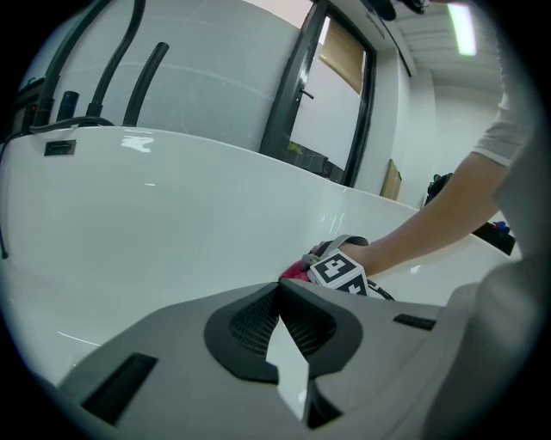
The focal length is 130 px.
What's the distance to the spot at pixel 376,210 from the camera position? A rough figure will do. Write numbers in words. Two hundred seventy-nine millimetres
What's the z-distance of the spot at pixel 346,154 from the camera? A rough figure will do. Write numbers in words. One thousand twenty-six millimetres
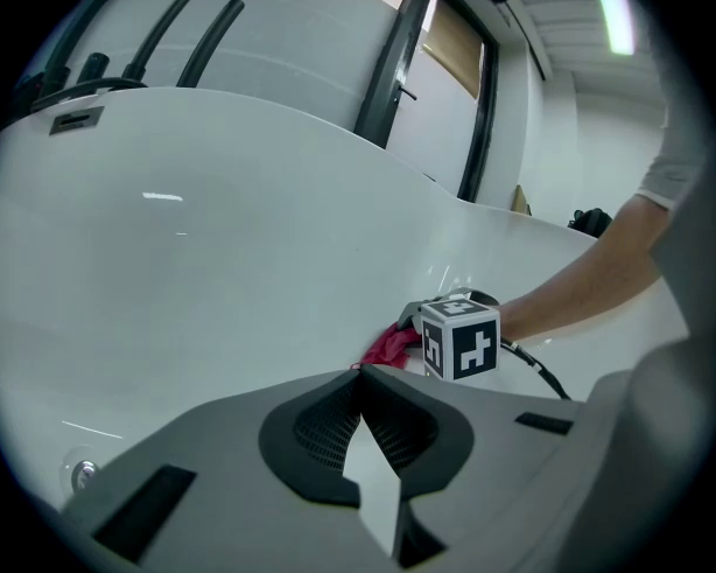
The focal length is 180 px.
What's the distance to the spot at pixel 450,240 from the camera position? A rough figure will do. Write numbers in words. Three hundred fifty-eight millimetres
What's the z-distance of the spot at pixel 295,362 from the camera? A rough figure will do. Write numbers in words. Two hundred thirty-six millimetres
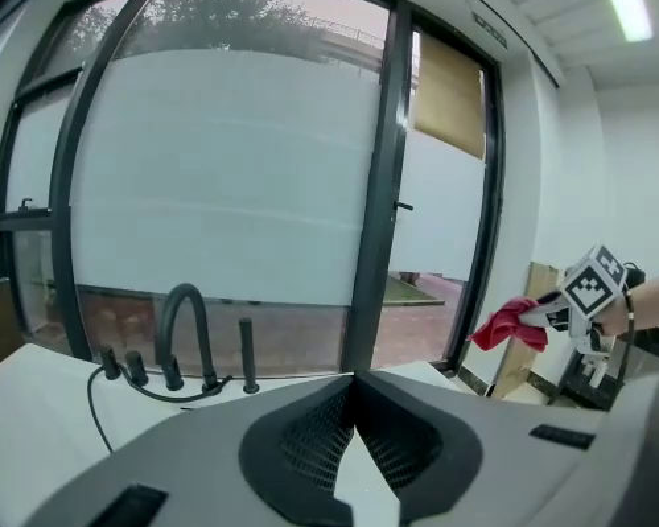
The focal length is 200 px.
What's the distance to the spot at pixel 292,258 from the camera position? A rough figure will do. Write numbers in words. Eight hundred eighty-four millimetres
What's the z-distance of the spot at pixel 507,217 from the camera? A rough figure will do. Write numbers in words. Nine hundred ninety-three millimetres
